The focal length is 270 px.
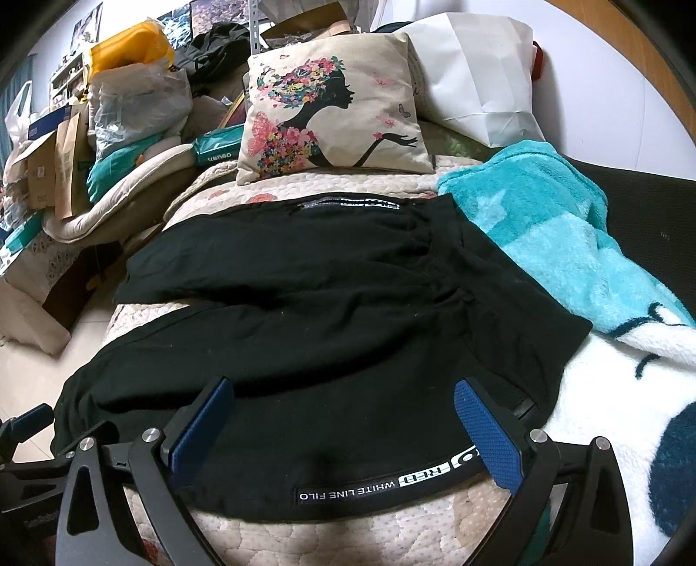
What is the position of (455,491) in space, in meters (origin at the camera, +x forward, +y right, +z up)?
(0.124, 0.069, -0.119)

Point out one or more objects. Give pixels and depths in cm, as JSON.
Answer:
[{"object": "white-lettered waistband", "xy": [383, 483], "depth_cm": 12.8}, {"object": "teal blanket", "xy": [556, 243], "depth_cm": 16.7}, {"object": "printed cushion", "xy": [330, 109], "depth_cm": 38.8}]

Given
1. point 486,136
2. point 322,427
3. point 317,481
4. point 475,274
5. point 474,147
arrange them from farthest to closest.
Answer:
point 474,147
point 486,136
point 475,274
point 322,427
point 317,481

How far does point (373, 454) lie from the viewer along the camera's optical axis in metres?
0.143

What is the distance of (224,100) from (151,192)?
527 millimetres

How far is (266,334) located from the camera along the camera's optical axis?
0.695ft

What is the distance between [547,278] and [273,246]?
275 millimetres

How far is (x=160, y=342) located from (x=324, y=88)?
478mm

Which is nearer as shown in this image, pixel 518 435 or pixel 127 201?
pixel 518 435

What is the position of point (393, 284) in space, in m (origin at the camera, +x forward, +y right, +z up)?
(0.240, 0.044, 0.013)

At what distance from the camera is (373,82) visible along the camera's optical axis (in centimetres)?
38.0

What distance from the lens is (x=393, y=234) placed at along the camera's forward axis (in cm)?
29.0

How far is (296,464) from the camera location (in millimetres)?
140

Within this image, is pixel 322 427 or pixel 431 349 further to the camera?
pixel 431 349

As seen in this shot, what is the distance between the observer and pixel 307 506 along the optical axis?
12.1cm

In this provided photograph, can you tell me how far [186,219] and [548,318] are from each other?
517 mm

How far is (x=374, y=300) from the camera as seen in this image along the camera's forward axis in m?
0.227

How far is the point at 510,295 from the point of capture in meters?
0.185
